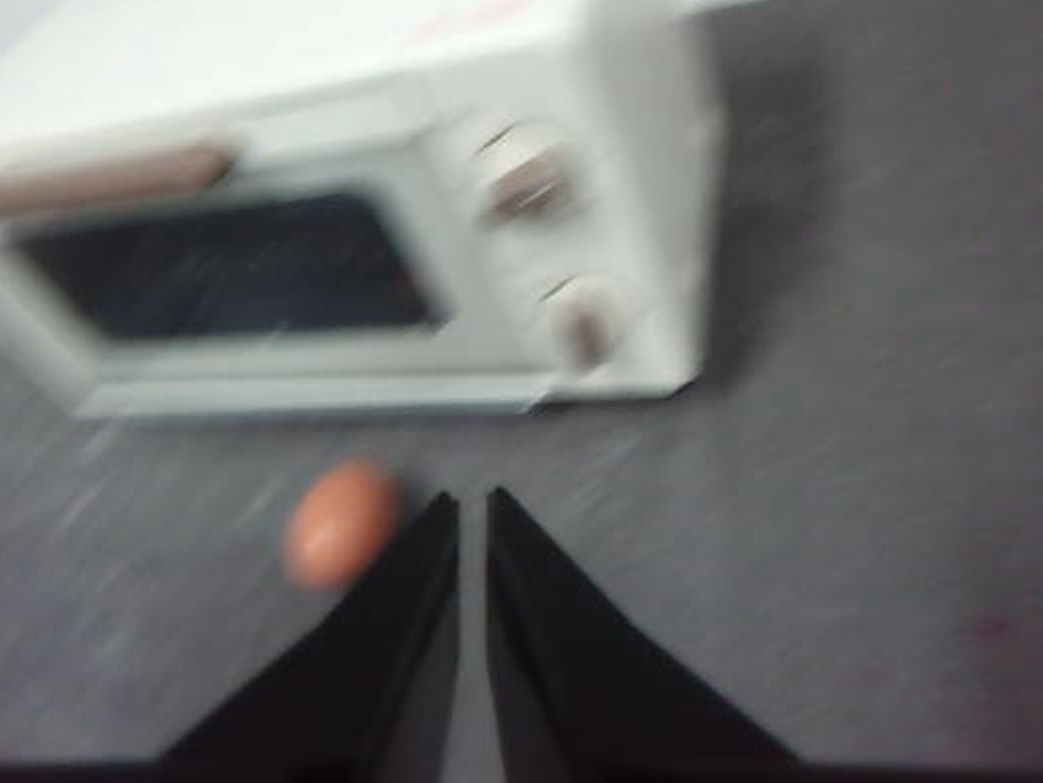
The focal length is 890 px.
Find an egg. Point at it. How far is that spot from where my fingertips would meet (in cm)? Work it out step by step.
Where the fingertips would meet: at (474, 517), depth ≈ 12.3 cm
Egg: at (345, 524), depth ≈ 38.9 cm
Forward = object depth - fingertip depth = 38.9 - 12.3 = 26.6 cm
Right of the fingertips ≈ -5.4 cm
Down from the fingertips ≈ 6.7 cm
Total distance = √(forward² + right² + down²) = √(26.6² + (-5.4)² + 6.7²) = 28.0 cm
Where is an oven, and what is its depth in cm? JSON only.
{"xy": [415, 46], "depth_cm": 31.3}
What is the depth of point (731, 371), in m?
0.425
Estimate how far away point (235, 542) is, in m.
0.450
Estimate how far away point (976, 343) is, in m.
0.390
